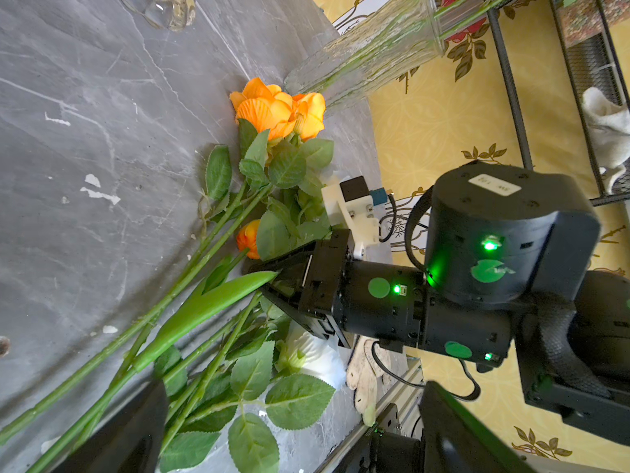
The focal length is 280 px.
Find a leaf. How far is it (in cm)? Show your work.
Position in the image: (253, 448)
Edge pixels: (235, 465), (276, 443)
Apparent span = √((276 - 235)² + (465 - 443)²) = 47 px
True span ≈ 3.2 cm
Distance = focal length × true span / apparent span = 280 × 3.2 / 47 = 19.1 cm
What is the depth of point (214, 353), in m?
0.241
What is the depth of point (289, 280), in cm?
23.5
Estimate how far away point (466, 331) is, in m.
0.174
